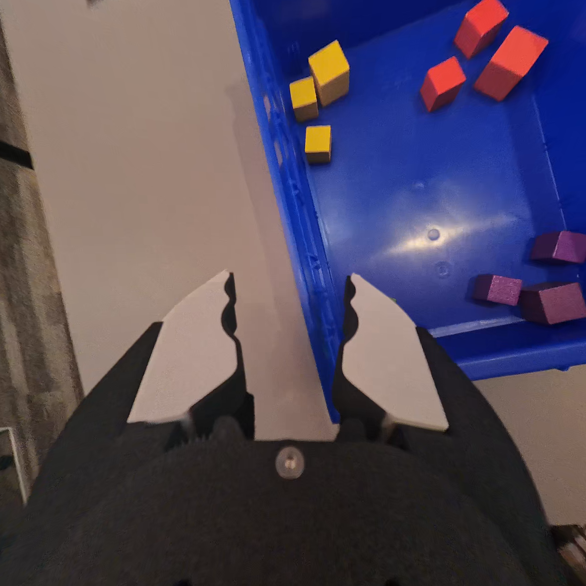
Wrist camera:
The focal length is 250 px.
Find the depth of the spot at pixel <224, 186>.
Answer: 24.1 centimetres
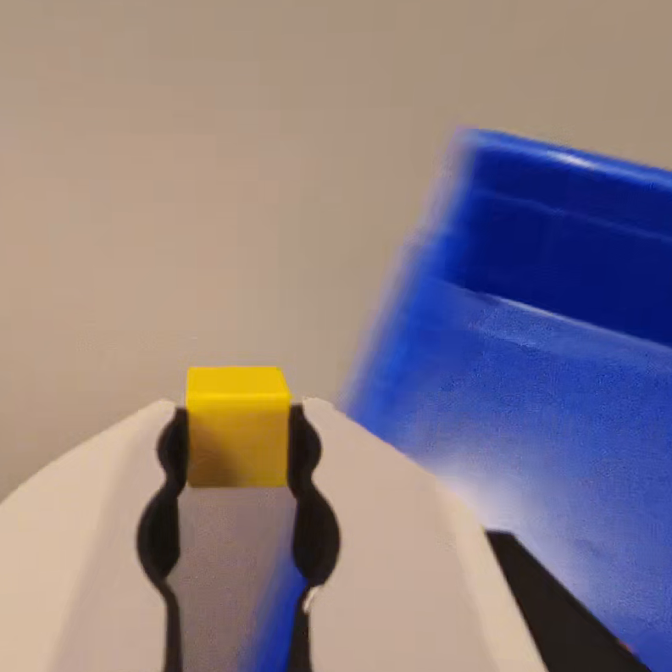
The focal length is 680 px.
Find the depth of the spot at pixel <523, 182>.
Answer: 23.9 centimetres
